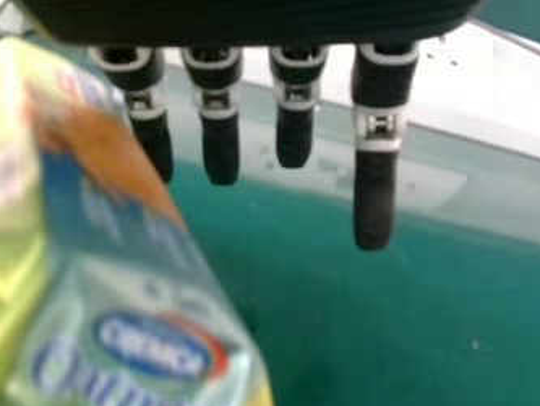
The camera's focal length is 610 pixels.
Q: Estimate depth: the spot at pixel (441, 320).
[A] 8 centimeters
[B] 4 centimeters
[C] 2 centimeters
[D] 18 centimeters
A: [D]
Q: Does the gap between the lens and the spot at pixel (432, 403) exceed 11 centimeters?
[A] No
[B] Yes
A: [B]
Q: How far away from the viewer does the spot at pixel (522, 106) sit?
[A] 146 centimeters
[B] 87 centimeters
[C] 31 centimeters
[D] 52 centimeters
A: [D]
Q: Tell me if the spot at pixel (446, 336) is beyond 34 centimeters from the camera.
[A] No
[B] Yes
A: [A]
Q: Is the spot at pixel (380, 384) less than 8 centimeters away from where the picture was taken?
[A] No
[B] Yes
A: [A]
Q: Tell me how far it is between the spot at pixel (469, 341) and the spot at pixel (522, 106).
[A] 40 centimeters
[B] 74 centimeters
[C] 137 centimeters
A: [A]
